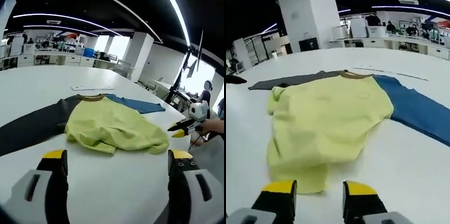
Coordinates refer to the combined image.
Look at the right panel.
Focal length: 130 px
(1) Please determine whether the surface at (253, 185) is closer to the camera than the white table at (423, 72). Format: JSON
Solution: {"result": true}
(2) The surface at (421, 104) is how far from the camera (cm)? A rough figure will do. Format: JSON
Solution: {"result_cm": 25}
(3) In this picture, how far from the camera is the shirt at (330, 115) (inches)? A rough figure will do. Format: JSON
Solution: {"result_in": 9}
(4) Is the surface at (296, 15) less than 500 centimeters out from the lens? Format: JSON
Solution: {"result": true}
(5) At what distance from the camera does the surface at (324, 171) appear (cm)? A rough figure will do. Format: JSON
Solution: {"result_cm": 15}
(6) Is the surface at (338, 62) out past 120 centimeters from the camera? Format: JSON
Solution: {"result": false}
